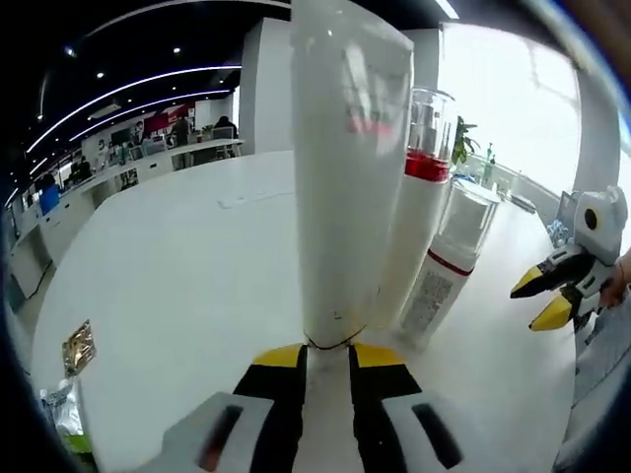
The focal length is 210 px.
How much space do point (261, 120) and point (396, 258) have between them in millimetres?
2689

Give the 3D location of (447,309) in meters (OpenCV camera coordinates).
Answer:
(0.074, 0.038, 0.107)

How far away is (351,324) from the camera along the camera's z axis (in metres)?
0.100

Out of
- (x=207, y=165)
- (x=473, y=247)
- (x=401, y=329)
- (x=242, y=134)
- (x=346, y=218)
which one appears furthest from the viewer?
(x=242, y=134)

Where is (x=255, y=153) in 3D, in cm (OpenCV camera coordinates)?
(-87.2, -119.7, 232.0)

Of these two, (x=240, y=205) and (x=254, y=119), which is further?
(x=254, y=119)

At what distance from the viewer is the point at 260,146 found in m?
2.315

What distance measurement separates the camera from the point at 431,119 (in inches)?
3.21

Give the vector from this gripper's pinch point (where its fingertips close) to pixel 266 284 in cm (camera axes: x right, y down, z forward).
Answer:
(-5.2, -1.7, 6.4)

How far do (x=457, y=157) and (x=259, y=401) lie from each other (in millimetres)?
1054

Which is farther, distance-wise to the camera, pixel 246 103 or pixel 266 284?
pixel 246 103

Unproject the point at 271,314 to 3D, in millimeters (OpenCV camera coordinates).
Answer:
(-43, 54, 159)

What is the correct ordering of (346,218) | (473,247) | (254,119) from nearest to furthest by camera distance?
(346,218)
(473,247)
(254,119)

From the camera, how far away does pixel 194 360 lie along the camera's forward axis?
11.3cm

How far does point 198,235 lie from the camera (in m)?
0.253

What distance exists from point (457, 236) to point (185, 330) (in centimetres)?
20.0

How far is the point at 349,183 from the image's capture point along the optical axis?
2.36 inches

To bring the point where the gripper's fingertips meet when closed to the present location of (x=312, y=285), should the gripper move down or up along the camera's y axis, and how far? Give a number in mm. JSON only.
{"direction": "up", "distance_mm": 35}

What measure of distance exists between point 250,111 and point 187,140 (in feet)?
3.982

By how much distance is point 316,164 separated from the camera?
0.057 metres

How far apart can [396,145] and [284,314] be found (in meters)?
0.145

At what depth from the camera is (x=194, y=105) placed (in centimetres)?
344.9

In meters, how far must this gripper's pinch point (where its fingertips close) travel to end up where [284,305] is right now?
0.054

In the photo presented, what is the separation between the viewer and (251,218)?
0.982 feet

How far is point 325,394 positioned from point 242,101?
3.178 m

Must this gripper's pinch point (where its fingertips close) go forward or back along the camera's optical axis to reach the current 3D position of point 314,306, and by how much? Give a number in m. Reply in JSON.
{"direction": "back", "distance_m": 0.032}

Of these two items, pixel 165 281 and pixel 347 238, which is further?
pixel 165 281
